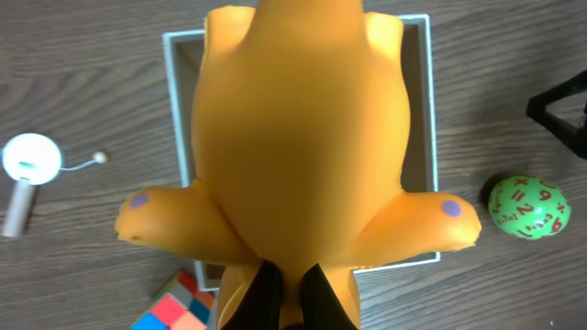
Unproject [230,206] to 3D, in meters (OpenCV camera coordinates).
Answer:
(-0.017, 0.011, 0.079)

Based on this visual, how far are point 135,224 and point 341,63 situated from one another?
6.6 centimetres

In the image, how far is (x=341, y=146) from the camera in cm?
7.3

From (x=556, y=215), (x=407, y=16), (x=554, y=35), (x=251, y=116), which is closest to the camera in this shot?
(x=251, y=116)

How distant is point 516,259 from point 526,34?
0.258m

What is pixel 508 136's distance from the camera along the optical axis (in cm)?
33.4

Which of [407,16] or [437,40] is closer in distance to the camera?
[407,16]

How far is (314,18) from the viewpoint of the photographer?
0.071 m

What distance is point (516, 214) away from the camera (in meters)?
0.290

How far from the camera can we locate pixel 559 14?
0.323 m

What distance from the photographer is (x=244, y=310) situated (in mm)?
62

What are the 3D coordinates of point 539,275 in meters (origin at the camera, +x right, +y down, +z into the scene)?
(0.297, 0.132, 0.357)

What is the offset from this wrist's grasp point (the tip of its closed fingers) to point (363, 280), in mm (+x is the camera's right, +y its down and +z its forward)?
(80, 97, 244)

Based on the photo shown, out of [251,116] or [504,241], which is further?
[504,241]

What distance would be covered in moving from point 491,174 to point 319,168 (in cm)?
34.4

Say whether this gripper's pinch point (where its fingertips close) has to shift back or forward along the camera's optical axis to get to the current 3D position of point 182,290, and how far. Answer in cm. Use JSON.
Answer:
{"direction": "forward", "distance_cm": 19.8}

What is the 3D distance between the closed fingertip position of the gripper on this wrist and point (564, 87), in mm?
258

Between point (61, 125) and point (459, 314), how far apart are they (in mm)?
487

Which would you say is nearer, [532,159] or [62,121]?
[62,121]

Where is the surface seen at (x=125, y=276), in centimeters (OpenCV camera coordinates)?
(-18.2, 11.8, 31.7)

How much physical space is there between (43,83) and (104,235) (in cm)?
16.2

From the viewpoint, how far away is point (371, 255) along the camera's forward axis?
0.083m

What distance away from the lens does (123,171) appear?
305 mm

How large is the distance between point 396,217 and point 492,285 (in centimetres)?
36.5

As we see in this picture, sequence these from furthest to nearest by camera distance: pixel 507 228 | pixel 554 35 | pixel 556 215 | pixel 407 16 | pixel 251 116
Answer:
pixel 554 35
pixel 507 228
pixel 556 215
pixel 407 16
pixel 251 116

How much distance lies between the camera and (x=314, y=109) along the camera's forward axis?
0.070 m

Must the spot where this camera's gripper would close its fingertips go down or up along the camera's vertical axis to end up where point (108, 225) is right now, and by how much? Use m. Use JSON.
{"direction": "down", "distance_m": 0.029}
